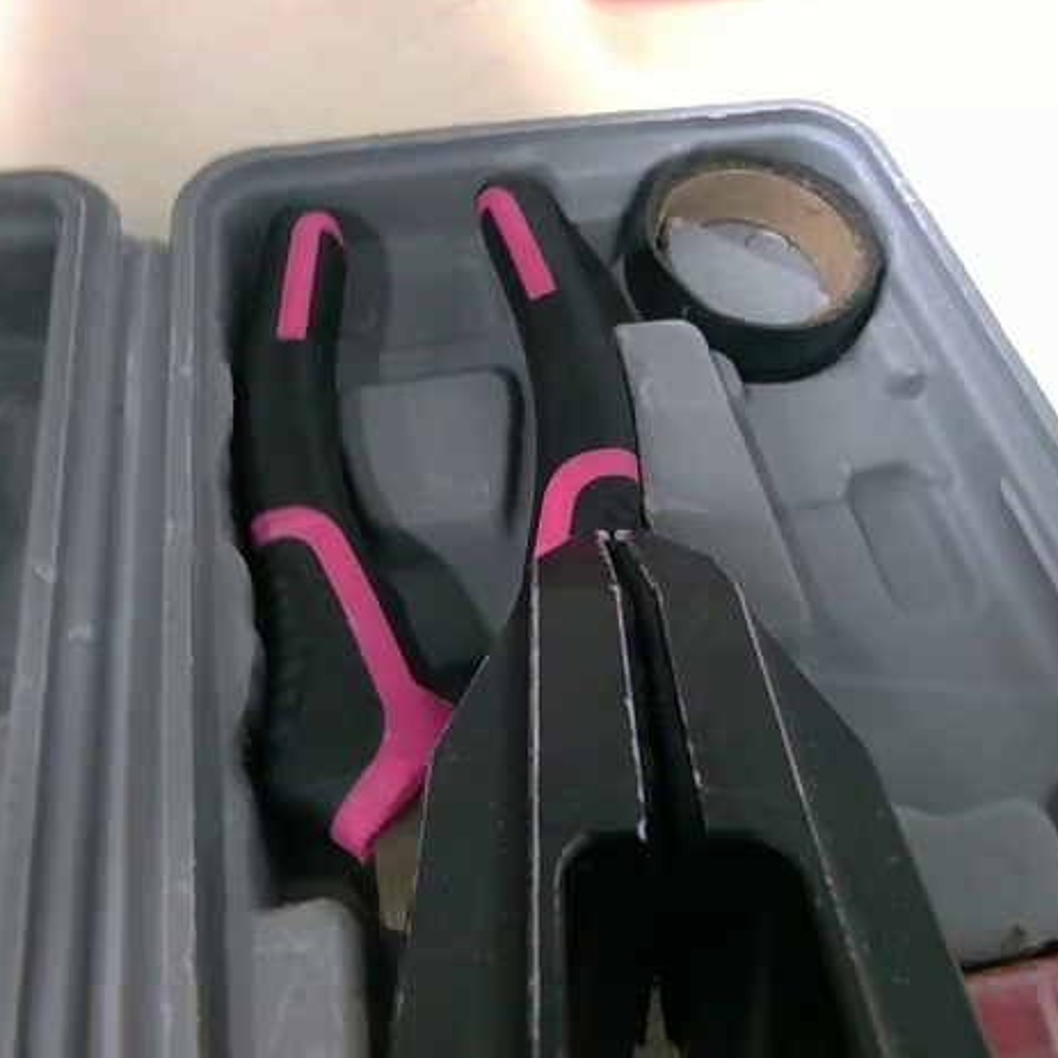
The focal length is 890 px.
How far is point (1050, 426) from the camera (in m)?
0.117
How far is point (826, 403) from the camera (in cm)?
12.6
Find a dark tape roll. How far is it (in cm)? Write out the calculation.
Pixel: (778, 339)
Edges: (642, 191), (862, 326)
Span in pixels = √((862 - 642)² + (326 - 191)²) = 258 px
Physical span ≈ 4.0 cm
Depth = focal length · physical span / span in pixels = 890 · 4.0 / 258 = 13.8 cm
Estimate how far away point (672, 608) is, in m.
0.073
